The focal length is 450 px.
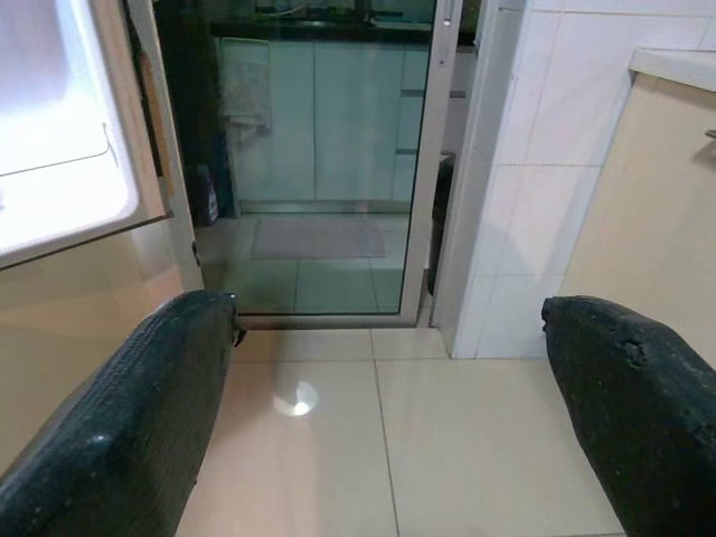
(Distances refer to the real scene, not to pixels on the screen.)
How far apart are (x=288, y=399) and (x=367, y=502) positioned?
0.278m

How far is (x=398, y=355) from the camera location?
3.723ft

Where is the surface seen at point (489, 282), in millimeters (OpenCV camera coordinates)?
(305, 46, 1047)

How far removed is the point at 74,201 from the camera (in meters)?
0.366

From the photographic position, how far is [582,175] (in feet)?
3.036

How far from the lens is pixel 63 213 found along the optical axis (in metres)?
0.362

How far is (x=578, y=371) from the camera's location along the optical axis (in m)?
0.086

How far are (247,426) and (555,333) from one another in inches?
37.75

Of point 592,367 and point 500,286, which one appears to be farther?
point 500,286

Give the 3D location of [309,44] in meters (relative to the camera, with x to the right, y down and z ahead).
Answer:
(-0.100, -0.453, 0.935)

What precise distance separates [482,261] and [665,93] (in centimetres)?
45.0

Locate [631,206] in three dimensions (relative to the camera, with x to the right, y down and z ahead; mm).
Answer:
(516, -106, 848)

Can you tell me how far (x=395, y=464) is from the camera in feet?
2.966

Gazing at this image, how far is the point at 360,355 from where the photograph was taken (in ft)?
3.690

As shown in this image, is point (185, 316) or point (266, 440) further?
point (266, 440)

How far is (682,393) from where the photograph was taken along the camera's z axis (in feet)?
0.207

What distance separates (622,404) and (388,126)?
0.986m

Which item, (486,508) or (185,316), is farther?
(486,508)

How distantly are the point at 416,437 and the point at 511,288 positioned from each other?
0.405 meters

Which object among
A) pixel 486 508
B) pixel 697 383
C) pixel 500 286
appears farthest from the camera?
pixel 500 286

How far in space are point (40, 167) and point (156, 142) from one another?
0.103 meters

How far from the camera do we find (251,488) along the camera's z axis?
2.814ft

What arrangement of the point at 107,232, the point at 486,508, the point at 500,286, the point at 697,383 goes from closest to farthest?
the point at 697,383, the point at 107,232, the point at 486,508, the point at 500,286
